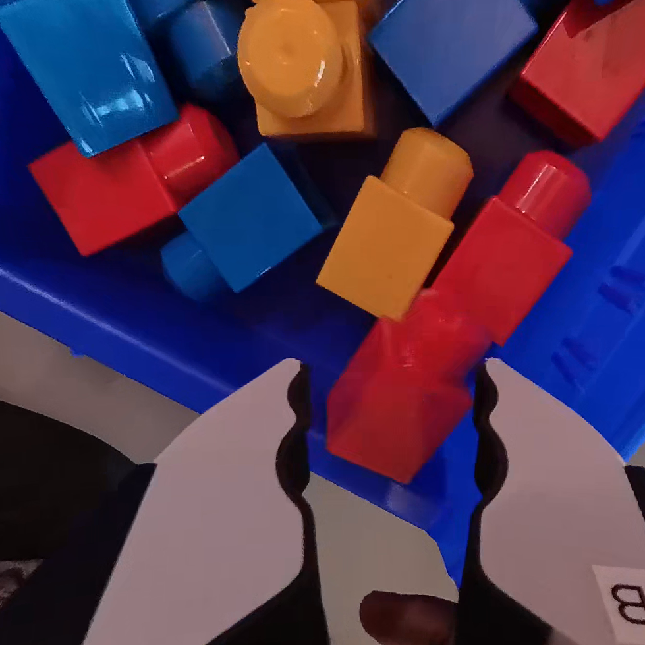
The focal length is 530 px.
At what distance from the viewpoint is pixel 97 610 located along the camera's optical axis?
68 mm

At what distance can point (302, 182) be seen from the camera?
0.621 ft

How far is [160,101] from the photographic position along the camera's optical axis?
17.8 cm

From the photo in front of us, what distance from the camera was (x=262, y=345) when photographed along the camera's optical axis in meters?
0.213

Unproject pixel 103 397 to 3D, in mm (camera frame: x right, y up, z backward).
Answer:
(-93, -37, -249)

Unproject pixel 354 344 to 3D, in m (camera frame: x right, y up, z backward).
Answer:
(0.015, -0.011, -0.214)

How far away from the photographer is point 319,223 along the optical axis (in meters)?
0.178

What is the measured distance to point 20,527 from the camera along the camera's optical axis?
25.2cm

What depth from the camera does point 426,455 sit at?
0.140 metres

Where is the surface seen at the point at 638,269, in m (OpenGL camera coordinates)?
(0.083, 0.013, -0.131)

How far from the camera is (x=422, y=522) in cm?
17.2

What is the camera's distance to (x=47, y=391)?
253 millimetres
